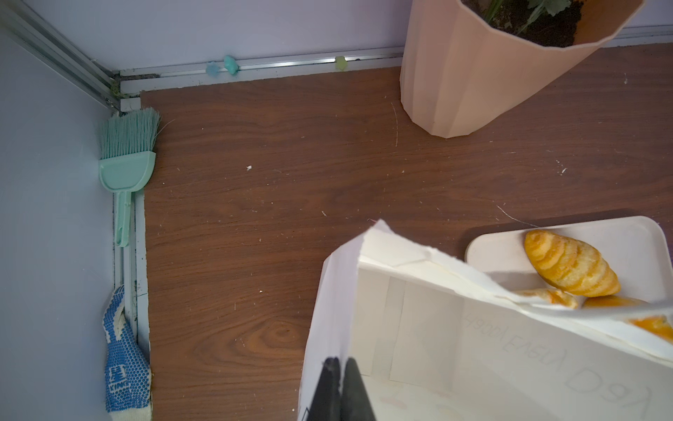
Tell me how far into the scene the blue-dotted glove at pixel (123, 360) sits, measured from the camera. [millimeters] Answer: 330 millimeters
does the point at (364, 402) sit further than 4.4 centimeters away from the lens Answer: Yes
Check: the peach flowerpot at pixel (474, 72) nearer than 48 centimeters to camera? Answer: Yes
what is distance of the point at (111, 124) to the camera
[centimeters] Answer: 38.1 centimeters
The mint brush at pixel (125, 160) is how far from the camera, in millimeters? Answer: 370 millimeters
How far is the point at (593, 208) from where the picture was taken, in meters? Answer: 0.367 meters
